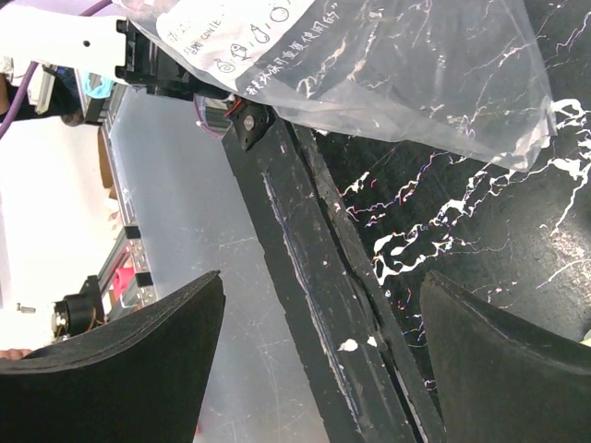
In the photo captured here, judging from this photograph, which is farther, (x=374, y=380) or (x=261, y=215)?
(x=261, y=215)

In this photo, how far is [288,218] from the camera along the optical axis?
1.590ft

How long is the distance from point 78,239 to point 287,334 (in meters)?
2.235

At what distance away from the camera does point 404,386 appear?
365 mm

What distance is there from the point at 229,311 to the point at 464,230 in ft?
1.280

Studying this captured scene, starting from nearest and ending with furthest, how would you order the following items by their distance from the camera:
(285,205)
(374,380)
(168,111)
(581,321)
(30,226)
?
1. (581,321)
2. (374,380)
3. (285,205)
4. (168,111)
5. (30,226)

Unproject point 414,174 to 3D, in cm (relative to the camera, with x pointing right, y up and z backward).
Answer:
(10.4, 4.1, -34.5)

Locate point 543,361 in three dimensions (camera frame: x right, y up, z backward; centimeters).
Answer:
(4.2, -2.4, -6.3)

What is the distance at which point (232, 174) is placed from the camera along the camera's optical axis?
22.67 inches

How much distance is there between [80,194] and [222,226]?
2.227 m

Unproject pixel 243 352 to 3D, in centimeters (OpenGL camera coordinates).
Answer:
(-7.3, -18.6, -57.5)

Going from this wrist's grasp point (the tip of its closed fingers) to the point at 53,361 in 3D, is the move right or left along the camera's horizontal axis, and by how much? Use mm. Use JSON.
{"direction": "left", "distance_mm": 50}

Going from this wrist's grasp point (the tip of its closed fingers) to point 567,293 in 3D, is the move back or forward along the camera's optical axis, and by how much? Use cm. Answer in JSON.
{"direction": "forward", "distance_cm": 10.6}

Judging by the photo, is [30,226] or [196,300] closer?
[196,300]

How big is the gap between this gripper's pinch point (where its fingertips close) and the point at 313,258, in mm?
306

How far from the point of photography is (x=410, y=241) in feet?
1.150

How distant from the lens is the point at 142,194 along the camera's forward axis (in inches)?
33.46

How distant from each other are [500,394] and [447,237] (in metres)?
0.260

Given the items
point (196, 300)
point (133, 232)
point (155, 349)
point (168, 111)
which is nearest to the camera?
point (155, 349)

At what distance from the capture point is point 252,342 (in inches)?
21.80

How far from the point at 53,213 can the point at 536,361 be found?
2683mm

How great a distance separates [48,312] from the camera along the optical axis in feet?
3.265

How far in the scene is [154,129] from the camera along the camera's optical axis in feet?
2.587

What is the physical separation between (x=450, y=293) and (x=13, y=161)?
279.8 cm

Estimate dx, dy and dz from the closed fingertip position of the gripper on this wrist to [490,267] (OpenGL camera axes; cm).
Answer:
(14.0, -1.4, -14.6)

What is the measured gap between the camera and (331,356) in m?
0.432

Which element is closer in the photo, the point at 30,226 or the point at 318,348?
the point at 318,348
